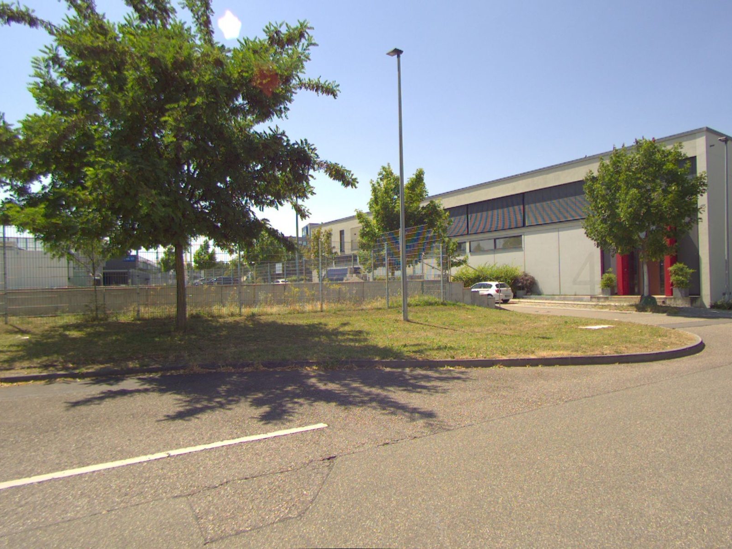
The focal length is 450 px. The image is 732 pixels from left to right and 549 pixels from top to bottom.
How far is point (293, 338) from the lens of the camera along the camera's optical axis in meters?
9.02

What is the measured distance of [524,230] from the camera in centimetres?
3522

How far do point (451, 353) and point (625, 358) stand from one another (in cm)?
343

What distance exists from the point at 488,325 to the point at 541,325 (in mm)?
1470

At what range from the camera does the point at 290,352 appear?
772 centimetres

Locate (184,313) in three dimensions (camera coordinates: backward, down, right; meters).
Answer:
(-11.16, 0.93, -4.57)

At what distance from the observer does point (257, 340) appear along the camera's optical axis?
28.4 ft

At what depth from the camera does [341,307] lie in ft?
44.5

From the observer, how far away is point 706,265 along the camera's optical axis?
26.1 meters

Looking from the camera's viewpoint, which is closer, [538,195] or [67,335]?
[67,335]

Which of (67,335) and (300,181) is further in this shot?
(300,181)

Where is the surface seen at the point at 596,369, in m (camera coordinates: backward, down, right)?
(-7.61, 1.53, 3.82)

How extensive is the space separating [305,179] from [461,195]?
3176cm

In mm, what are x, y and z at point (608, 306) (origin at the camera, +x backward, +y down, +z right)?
(-24457, 1631, 12890)

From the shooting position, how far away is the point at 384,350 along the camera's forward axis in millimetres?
7860

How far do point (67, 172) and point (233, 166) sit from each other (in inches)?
126

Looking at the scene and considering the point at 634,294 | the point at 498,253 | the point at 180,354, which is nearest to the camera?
the point at 180,354

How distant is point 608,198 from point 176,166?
22804 millimetres

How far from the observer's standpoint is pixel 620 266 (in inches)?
1155

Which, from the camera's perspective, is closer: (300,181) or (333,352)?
(333,352)

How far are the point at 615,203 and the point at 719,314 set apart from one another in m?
6.54

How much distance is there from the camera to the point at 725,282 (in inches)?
1089

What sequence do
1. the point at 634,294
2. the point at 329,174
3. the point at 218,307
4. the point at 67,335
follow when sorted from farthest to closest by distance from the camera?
the point at 634,294 → the point at 218,307 → the point at 329,174 → the point at 67,335
